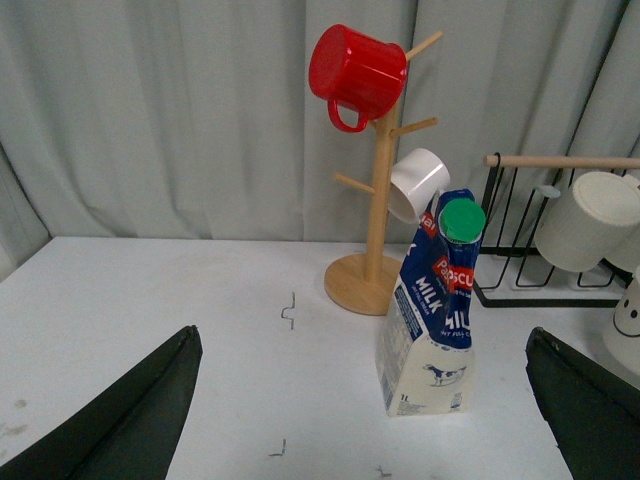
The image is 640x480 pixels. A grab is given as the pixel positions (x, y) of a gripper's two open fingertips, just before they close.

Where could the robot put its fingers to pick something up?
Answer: [[411, 233], [488, 231]]

